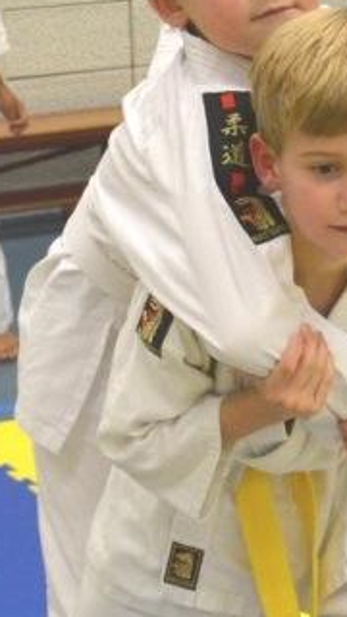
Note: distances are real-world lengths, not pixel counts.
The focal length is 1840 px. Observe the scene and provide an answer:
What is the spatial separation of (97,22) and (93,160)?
2.08ft

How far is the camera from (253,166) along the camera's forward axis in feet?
7.39

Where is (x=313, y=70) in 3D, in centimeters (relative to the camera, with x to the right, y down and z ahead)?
(16, -27, 211)

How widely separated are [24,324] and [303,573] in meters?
0.60

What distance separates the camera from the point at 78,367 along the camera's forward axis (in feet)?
8.71

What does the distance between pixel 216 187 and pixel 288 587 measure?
542 millimetres

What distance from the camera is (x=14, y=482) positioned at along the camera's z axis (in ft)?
15.4

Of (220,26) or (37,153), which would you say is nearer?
(220,26)

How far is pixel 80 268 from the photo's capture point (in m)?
2.61

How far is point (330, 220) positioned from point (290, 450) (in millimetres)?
333

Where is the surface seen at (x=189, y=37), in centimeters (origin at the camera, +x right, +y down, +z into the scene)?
(2, -35, 242)

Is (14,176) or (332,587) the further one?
(14,176)

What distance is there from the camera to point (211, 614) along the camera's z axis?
95.4 inches

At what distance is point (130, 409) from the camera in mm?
2319

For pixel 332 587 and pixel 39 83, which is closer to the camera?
pixel 332 587

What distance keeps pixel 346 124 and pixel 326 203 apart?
95 mm

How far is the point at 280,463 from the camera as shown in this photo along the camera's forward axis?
2333mm

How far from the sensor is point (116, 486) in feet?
8.28

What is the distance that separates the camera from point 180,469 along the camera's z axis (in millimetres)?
2301

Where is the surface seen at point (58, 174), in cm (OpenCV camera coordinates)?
(-52, -61, 841)

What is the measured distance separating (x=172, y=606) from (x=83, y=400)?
372mm
